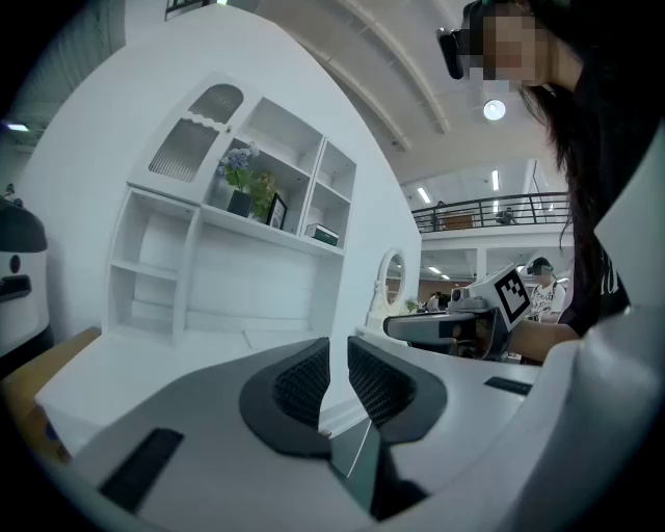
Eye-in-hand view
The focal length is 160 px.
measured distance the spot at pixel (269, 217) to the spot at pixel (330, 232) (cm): 31.3
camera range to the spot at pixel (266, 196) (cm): 69.9
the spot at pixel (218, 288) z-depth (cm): 65.6
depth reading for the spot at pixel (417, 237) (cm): 225.9
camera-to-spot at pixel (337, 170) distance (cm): 102.9
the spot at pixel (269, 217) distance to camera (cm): 69.9
